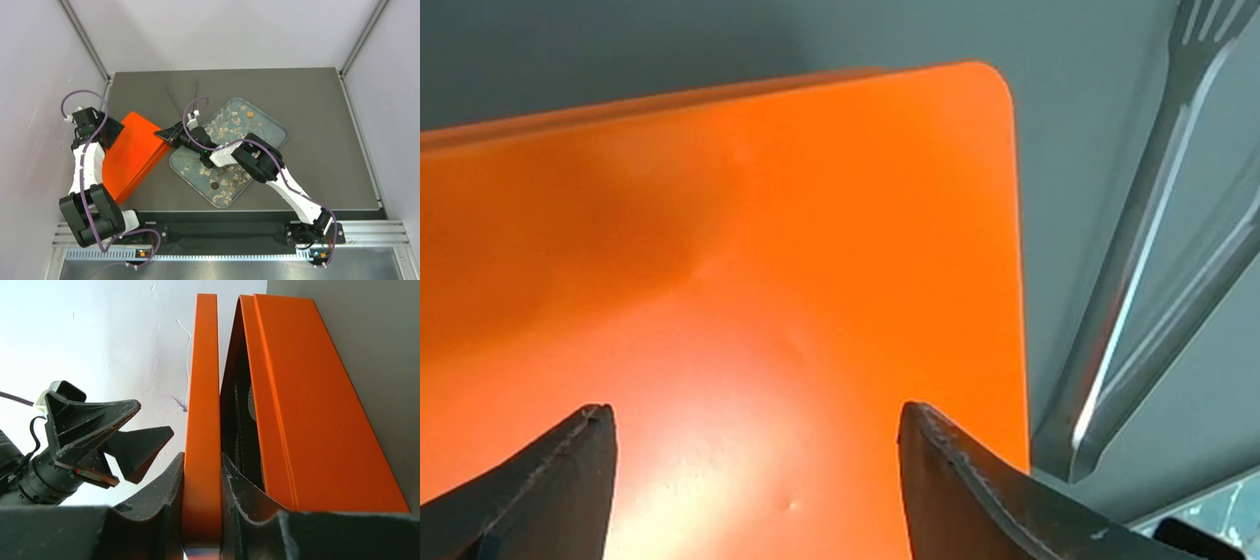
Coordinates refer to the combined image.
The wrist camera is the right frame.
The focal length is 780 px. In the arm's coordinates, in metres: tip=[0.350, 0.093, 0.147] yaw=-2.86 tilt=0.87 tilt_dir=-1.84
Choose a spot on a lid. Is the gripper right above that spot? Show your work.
Lid: at (761, 363)
Going straight down, the gripper lands at: (674, 385)
Error right in the image ≈ 0.022 m
Error up in the image ≈ 0.004 m
Image right, in the arm's axes = (cos(yaw), sin(yaw)) = (cos(-2.86), sin(-2.86)) = (-0.961, -0.278)
Image up, in the arm's axes = (-sin(yaw), cos(yaw)) = (0.278, -0.961)
Move = error right · image right + error up · image up = 0.022 · (-0.961, -0.278) + 0.004 · (0.278, -0.961) = (-0.020, -0.010) m
New position = tip + move = (0.350, 0.093) + (-0.020, -0.010) = (0.330, 0.083) m
Length of the move = √((-0.020)² + (-0.010)²) = 0.022 m
Lined up (within 0.02 m)? 0.022 ≥ 0.02, so no
